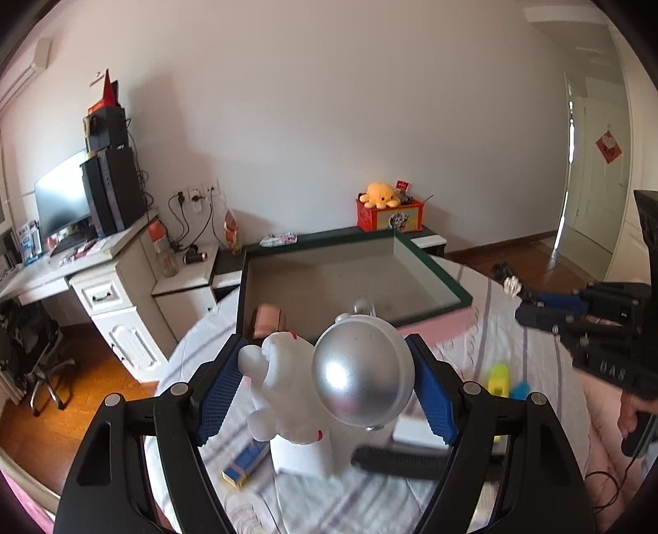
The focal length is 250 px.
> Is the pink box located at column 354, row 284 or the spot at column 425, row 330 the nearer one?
The spot at column 425, row 330.
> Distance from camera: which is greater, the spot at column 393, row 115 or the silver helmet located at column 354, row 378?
The spot at column 393, row 115.
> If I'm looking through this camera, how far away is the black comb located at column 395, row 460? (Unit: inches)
6.5 inches.
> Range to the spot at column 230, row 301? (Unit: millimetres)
398 millimetres.
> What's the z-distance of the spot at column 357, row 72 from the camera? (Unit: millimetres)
1055 millimetres.
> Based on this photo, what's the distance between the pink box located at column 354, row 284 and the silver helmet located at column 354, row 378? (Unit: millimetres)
337 millimetres.
